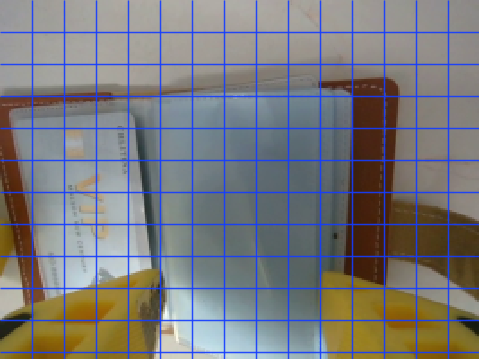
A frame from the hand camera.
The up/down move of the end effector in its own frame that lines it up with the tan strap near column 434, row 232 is 0.5 inches up.
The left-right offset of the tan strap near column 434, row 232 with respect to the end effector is 2.5 inches right.
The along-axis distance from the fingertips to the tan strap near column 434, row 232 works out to 0.4 inches.
